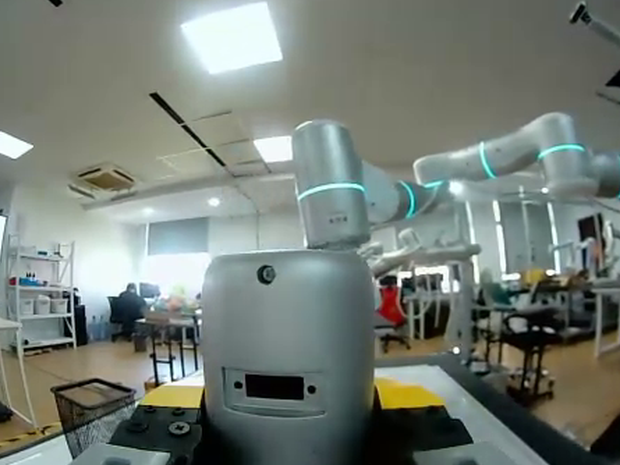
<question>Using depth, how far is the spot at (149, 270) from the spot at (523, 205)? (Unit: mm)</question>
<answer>6739</answer>
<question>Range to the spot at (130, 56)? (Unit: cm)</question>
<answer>161.3</answer>
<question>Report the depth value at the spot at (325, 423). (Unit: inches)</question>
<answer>2.6</answer>
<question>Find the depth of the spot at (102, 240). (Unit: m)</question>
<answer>4.529</answer>
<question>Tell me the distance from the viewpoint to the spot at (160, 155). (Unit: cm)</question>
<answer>324.3</answer>
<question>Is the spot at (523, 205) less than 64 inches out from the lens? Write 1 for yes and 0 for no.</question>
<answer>0</answer>
